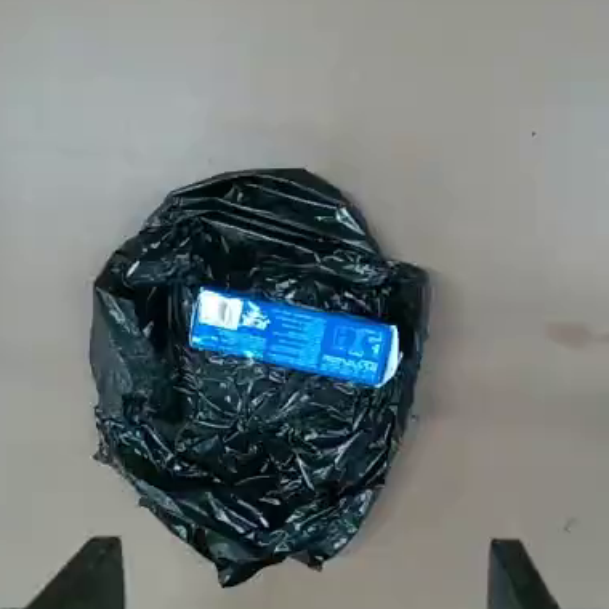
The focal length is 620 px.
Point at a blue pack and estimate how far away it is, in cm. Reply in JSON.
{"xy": [345, 346], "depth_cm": 55.6}
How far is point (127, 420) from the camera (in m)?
0.621
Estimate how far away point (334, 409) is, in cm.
62.0
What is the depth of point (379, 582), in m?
0.674
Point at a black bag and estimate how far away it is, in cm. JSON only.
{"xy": [260, 459], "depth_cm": 63.9}
